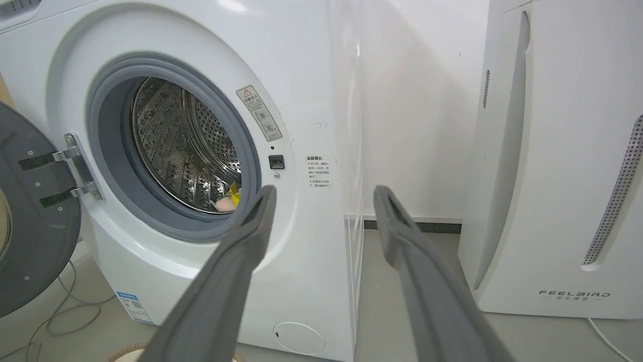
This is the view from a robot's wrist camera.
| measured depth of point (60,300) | 79.1 cm |
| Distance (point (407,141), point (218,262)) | 81.1 cm |
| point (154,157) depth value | 57.1 cm |
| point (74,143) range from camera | 44.6 cm |
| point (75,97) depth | 41.0 cm |
